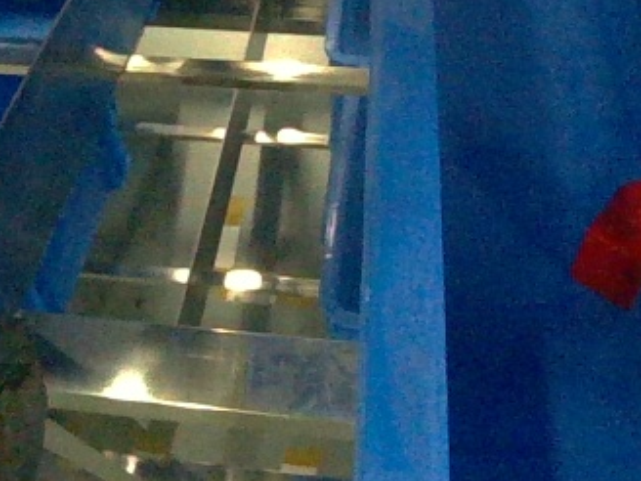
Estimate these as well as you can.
Along the camera's viewing axis, the spot at pixel (618, 264) is 346 mm out.
The range from the camera to the spot at pixel (278, 28) is 1155 mm.
The distance between the camera and the spot at pixel (487, 12) comes out to 486 mm.
Depth-wise, of the spot at pixel (163, 403) and the spot at pixel (587, 63), the nearer is the spot at pixel (163, 403).
The range from the camera to the spot at pixel (544, 272) is 378 mm.
The distance from the spot at pixel (278, 28) to the spot at pixel (618, 264) is 895 mm.
Measured point to point, the spot at pixel (487, 12) and the spot at pixel (587, 63) are 70 mm apart.
The spot at pixel (317, 411) lies at roughly 354 mm from the camera.
